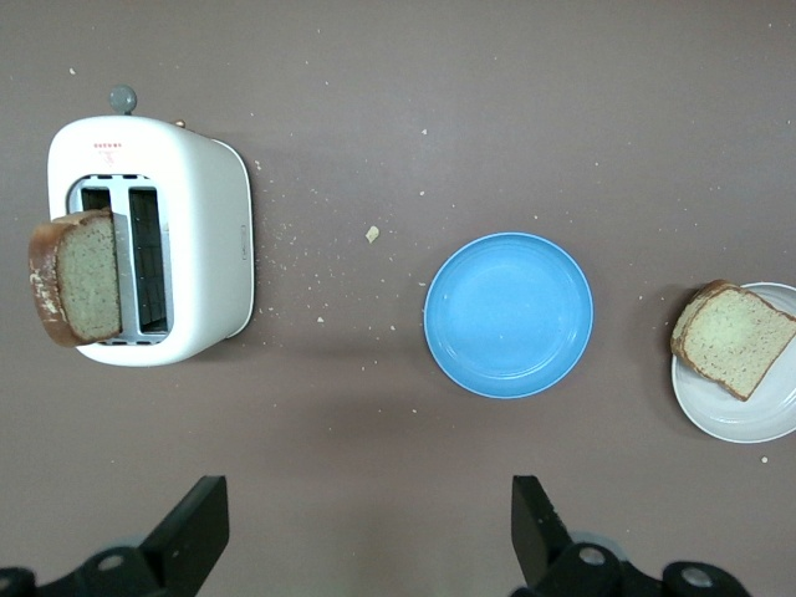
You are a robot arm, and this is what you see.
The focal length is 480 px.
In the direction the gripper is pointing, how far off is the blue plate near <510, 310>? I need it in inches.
16.5 in.

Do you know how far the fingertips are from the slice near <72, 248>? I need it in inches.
13.1 in.

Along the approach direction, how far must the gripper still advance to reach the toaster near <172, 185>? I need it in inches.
10.2 in.

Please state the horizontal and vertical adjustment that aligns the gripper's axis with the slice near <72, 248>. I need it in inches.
9.6 in left; 3.4 in up.

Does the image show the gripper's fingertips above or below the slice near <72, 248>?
Below.

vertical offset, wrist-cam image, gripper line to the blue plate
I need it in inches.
0.7 in up.

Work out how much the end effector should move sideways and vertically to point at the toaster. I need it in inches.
7.3 in left; 5.5 in up.

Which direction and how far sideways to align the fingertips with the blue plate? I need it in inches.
5.5 in right.

